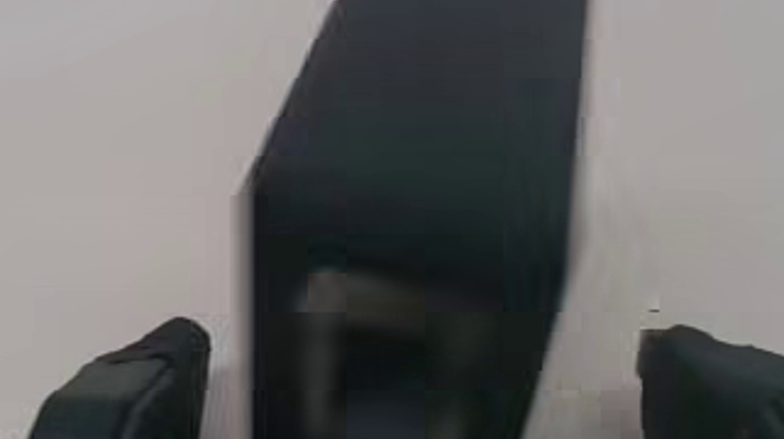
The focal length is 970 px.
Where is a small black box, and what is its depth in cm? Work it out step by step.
Location: (423, 276)
Endpoints: (252, 264), (556, 313)
Apparent size = √((556 − 252)² + (313 − 264)²) = 308 px
Real size ≈ 2.1 cm
Distance = focal length × real size / apparent size = 970 × 2.1 / 308 = 6.6 cm
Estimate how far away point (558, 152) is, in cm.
6.7
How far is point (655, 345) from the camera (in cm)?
10.2
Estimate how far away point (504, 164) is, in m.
0.07
